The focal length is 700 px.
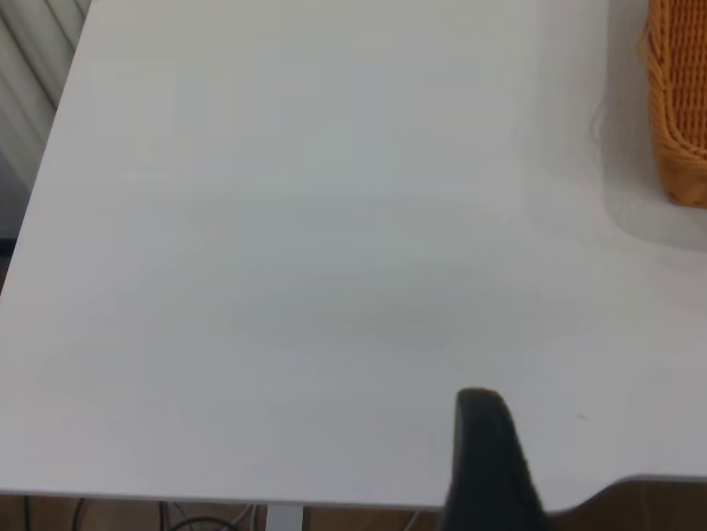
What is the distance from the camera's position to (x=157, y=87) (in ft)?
2.065

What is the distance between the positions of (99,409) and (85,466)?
1.52 inches

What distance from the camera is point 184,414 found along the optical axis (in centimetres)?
49.1

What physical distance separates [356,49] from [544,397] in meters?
0.351

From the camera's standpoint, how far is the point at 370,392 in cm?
49.3

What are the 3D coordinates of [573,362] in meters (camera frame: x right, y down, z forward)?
(0.156, 0.069, 0.498)

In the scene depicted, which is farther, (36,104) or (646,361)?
(36,104)

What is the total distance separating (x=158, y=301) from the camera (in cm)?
53.3

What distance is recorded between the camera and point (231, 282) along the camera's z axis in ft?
1.766

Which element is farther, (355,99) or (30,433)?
(355,99)

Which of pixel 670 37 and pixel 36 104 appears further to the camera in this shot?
pixel 36 104

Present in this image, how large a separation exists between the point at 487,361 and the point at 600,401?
8.0 cm

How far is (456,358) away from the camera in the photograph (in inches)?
19.78

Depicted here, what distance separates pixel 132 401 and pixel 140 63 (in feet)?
1.036

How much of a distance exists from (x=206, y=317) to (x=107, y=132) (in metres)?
0.201

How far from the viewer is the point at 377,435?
0.479m

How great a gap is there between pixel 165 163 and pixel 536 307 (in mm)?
322

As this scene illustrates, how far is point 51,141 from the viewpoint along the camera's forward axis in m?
0.607

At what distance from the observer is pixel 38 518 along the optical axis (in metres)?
1.144

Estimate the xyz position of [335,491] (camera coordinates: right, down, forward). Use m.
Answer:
(-0.012, 0.148, 0.462)

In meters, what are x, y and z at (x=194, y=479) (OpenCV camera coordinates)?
(-0.105, 0.142, 0.469)
